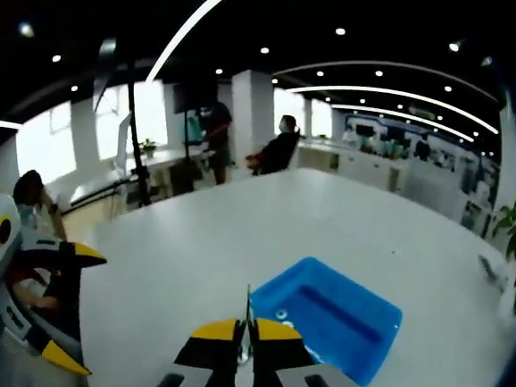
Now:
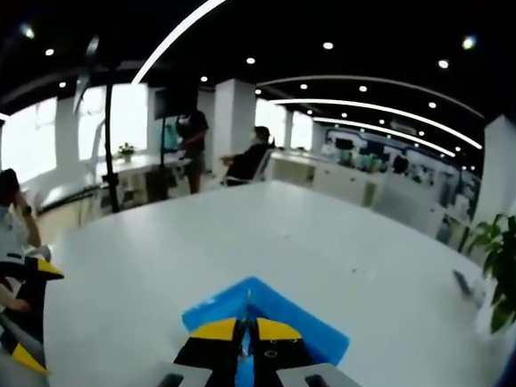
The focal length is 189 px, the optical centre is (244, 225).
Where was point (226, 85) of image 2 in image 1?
[242, 76]
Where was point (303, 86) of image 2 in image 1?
[320, 73]
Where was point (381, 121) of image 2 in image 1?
[400, 107]
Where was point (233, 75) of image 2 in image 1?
[248, 66]
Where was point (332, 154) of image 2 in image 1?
[353, 141]
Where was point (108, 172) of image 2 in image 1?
[137, 165]
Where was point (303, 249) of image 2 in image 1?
[343, 233]
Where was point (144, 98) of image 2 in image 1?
[160, 95]
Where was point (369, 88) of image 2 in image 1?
[384, 72]
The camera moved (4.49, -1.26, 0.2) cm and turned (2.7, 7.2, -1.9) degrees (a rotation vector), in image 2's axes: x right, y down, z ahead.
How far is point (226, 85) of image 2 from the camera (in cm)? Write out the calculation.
In image 1: (242, 76)
Lens distortion: too large to triangulate
Estimated depth ≈ 311.3 cm
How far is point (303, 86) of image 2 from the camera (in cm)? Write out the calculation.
In image 1: (320, 73)
Lens distortion: too large to triangulate
Estimated depth ≈ 332.3 cm
